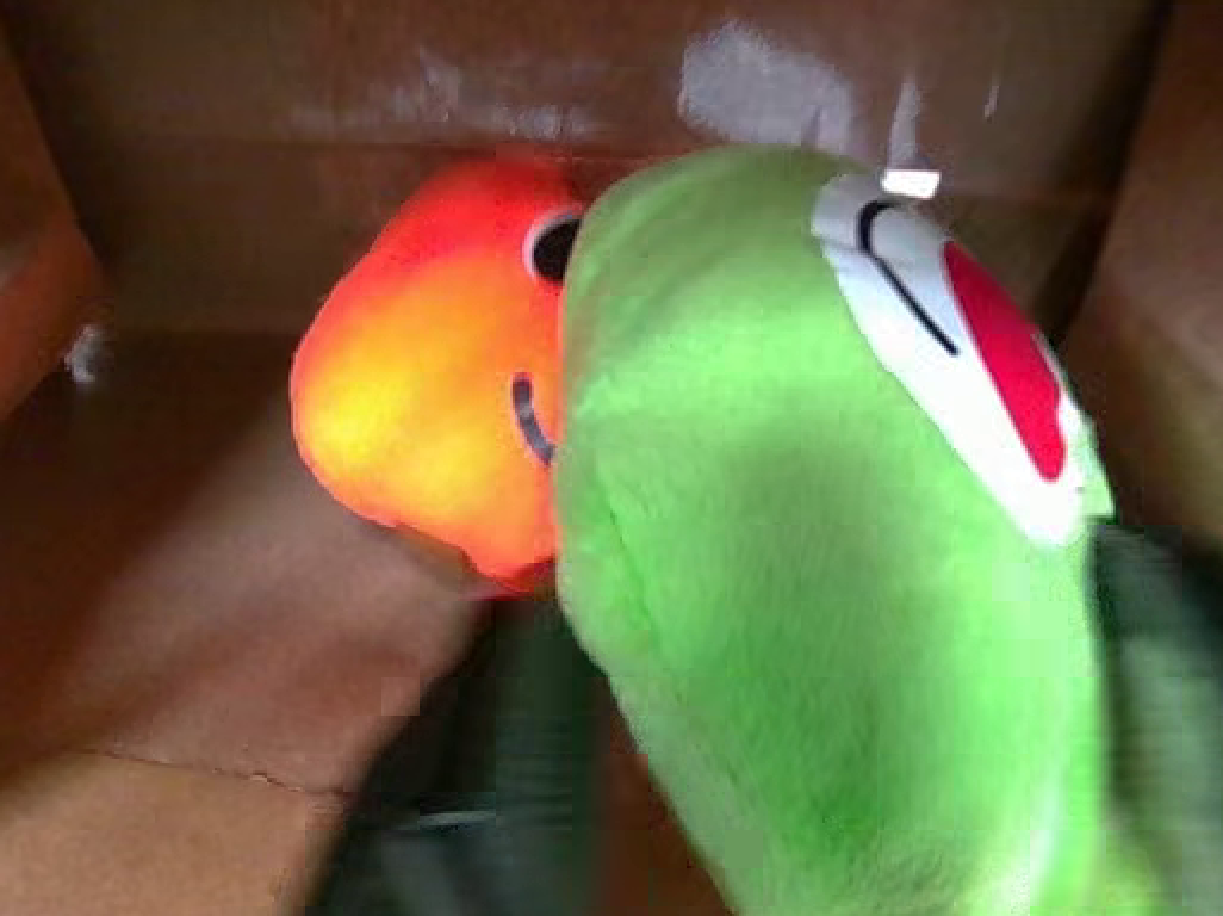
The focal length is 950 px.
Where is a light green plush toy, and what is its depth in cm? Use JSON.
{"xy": [833, 497], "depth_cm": 8.9}
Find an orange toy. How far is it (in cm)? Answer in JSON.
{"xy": [425, 378], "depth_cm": 16.5}
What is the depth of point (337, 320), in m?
0.173
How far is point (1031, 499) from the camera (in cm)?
9.6
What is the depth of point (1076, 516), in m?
0.102
